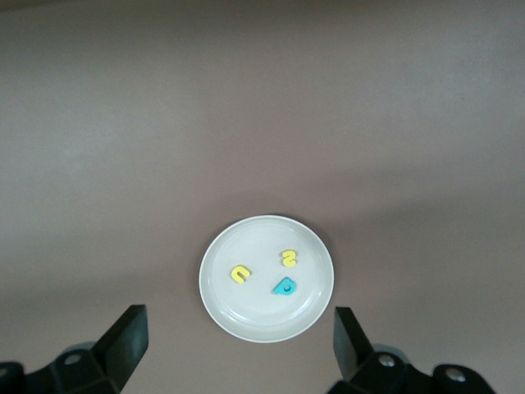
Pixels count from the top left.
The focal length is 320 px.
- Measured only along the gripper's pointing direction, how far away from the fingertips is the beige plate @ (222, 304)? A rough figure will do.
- 12 inches.
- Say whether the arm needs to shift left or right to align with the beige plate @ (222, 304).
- Left.
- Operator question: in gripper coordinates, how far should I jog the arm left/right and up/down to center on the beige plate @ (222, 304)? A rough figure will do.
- Left 2 inches and down 5 inches.
